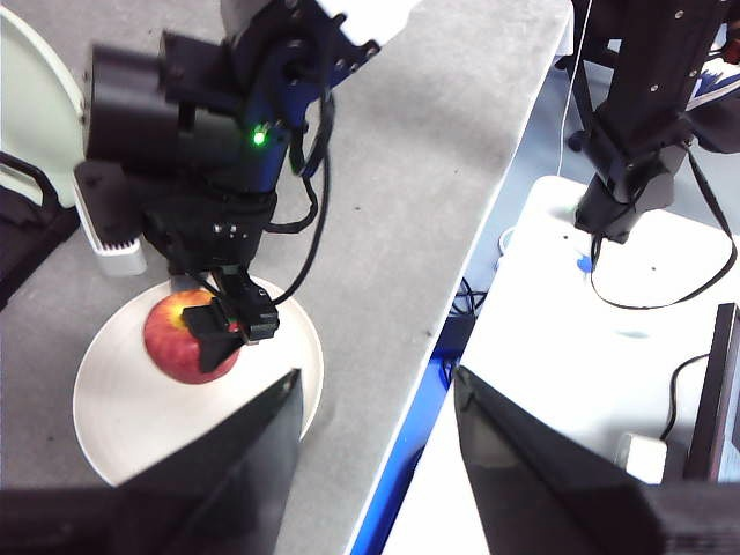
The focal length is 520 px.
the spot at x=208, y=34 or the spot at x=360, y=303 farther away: The spot at x=208, y=34
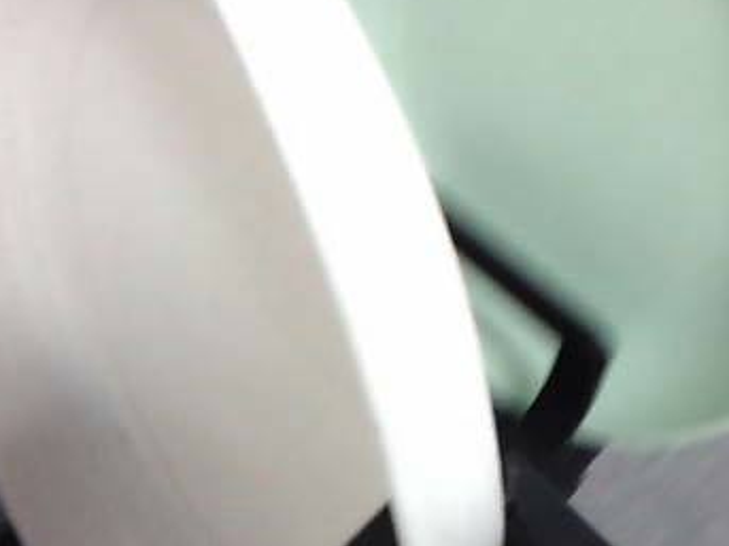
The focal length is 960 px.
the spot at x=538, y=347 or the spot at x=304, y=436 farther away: The spot at x=538, y=347
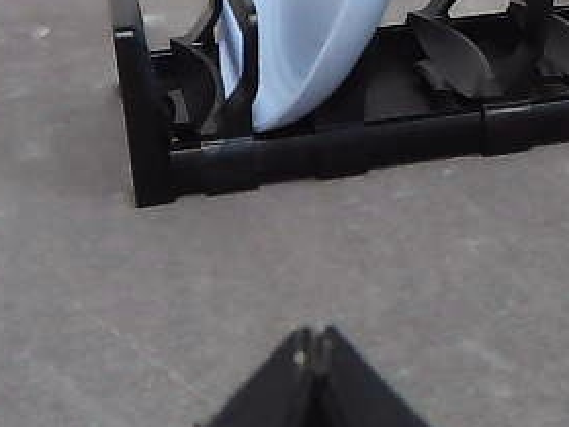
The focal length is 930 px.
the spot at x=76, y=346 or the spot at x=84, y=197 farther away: The spot at x=84, y=197
